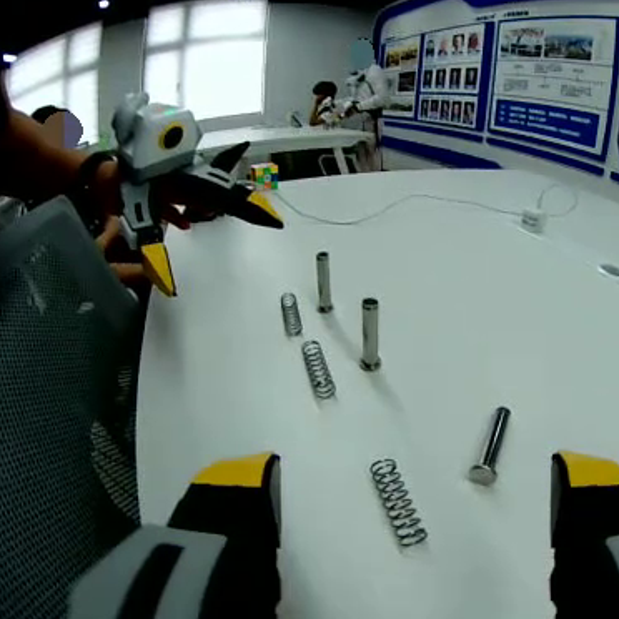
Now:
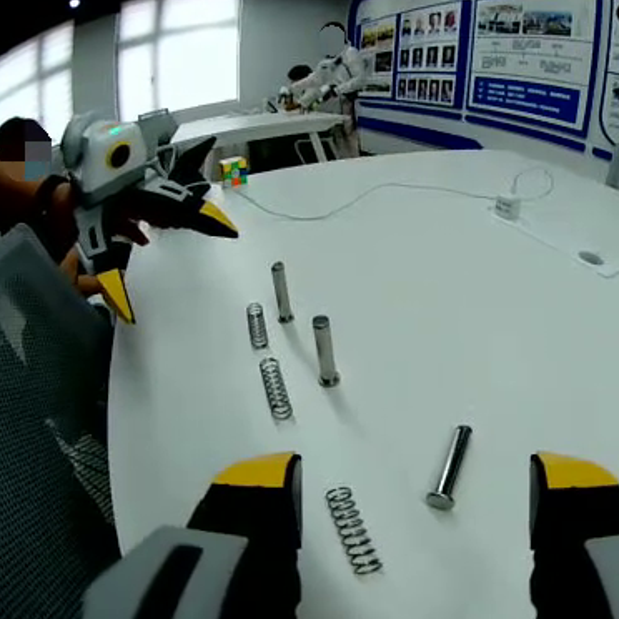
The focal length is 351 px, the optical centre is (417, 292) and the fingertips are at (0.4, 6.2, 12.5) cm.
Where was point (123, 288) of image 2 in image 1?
[167, 262]
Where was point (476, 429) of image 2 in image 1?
[513, 412]
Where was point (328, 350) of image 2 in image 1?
[373, 334]
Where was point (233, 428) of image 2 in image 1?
[272, 406]
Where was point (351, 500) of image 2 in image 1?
[396, 472]
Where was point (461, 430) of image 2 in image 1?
[501, 411]
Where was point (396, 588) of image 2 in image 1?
[436, 561]
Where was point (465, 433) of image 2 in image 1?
[504, 414]
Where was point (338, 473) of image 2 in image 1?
[382, 447]
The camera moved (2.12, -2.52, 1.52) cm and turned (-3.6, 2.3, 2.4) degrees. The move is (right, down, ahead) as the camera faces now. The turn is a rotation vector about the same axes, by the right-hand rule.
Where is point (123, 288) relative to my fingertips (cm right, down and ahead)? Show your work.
Same point in image 1: (167, 262)
Lens distortion: too large to triangulate
Depth ≈ 19.9 cm
Right of the camera ≈ -22.5 cm
Down from the camera ≈ -0.3 cm
From the fingertips = (right, down, depth) - fingertips = (-22.5, -0.3, 19.9) - (0.4, 6.2, 12.5) = (-22.9, -6.5, 7.4) cm
Between the fingers? no
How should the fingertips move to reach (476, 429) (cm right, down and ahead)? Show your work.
Same point in image 1: (513, 412)
Lens distortion: small
Without the rotation = (513, 412) rotated by (3.6, -2.3, -2.4) degrees = (501, 383)
Parallax in y = 383 - 429 = -46 px
Pixels from centre = 383 - 292 = 91 px
Depth = (focal length · move down - pixels from centre · move ahead) / parallax = (351 · (-2.52) - 91 · 1.52) / (-46) = (-884.52 - 138.32) / (-46) = -1022.84 / (-46) = 22.2 cm
Right of the camera ≈ 4.0 cm
Down from the camera ≈ 9.2 cm
From the fingertips = (right, down, depth) - fingertips = (4.0, 9.2, 22.2) - (0.4, 6.2, 12.5) = (3.6, 3.0, 9.7) cm
Between the fingers? no
